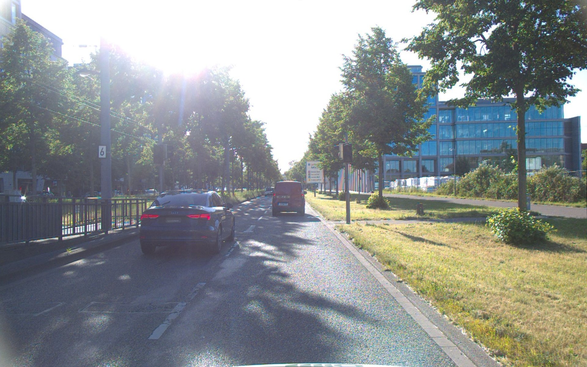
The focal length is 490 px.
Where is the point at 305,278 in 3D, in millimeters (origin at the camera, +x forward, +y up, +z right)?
(8465, -1599, 131)

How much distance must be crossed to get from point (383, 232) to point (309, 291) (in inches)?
325

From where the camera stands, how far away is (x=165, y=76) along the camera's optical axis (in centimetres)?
2009

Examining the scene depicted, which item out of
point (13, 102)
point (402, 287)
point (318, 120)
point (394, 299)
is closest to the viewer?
point (394, 299)

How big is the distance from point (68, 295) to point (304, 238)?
863 cm

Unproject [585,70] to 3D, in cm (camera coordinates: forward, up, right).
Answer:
(1178, 251, 684)

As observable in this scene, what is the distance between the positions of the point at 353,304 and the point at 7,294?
497cm

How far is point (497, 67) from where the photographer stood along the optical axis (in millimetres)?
13073

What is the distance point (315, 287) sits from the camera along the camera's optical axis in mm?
7670

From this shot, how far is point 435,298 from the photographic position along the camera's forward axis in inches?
257

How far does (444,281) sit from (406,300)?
83cm

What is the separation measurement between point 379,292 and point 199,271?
3547 mm

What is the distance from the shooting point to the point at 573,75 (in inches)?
489

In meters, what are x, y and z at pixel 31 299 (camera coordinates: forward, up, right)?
(6.86, -1.58, -3.70)

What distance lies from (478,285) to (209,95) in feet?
54.6

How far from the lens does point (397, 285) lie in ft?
25.4

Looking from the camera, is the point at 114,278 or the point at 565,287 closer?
the point at 565,287

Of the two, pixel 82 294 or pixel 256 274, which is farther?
pixel 256 274

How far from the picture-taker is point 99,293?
7286mm

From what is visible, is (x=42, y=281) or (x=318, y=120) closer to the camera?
(x=42, y=281)

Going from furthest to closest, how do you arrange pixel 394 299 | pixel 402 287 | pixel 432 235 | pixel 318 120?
pixel 318 120 > pixel 432 235 > pixel 402 287 > pixel 394 299

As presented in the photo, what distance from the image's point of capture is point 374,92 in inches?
1262

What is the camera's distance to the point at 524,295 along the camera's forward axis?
648cm
